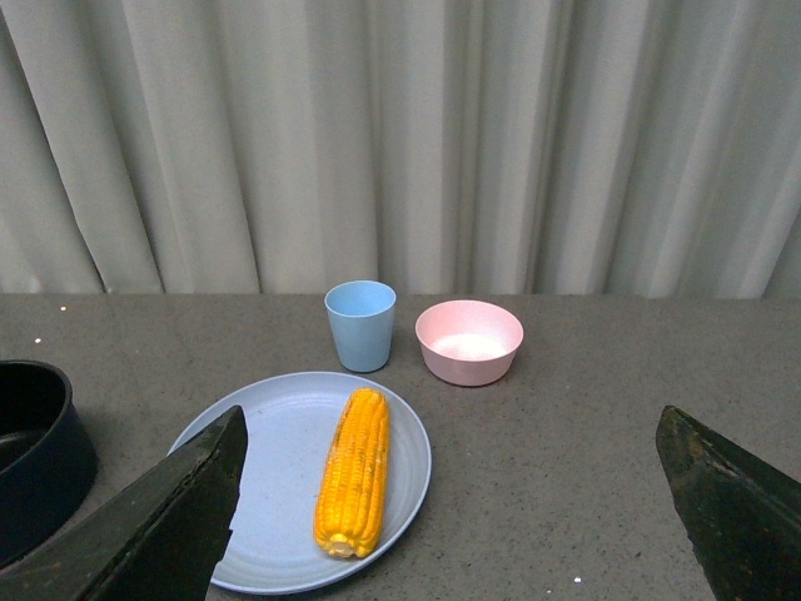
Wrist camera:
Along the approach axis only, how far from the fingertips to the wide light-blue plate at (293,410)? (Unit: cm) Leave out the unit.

30.5

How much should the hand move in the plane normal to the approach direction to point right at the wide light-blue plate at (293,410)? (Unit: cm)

left by 11.7 / down by 27.1

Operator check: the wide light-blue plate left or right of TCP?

left

